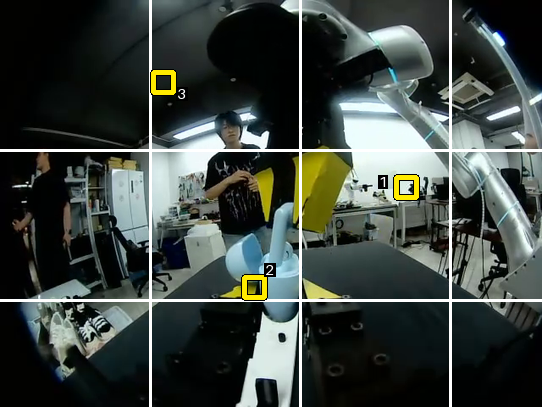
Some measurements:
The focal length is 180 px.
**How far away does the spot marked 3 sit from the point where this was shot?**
202.6 cm

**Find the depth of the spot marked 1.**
282.6 cm

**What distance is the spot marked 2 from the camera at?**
9.8 cm

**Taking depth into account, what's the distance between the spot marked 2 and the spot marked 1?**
366.7 cm

